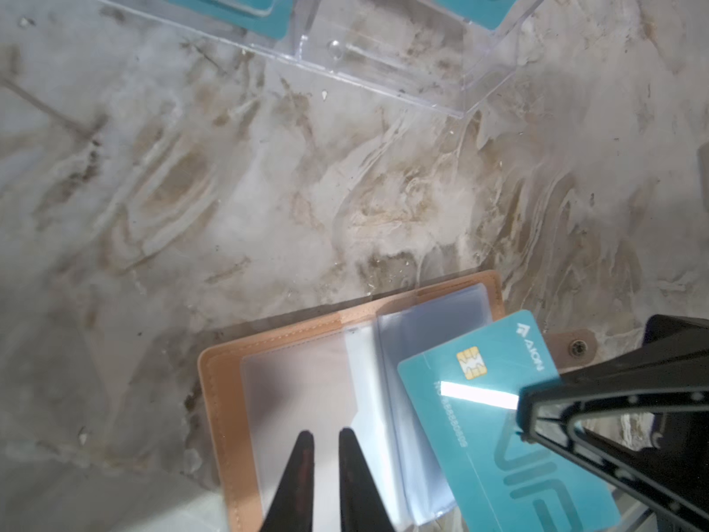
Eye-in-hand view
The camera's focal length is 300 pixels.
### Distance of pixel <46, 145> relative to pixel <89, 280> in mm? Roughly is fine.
About 43 mm.

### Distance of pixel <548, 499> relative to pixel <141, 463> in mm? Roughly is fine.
About 154 mm.

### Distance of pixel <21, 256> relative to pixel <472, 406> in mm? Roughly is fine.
About 166 mm.

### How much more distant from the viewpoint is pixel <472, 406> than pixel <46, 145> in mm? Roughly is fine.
33 mm, approximately.

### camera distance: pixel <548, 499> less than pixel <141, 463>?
no

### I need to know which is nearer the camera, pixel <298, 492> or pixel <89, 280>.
The nearer one is pixel <298, 492>.

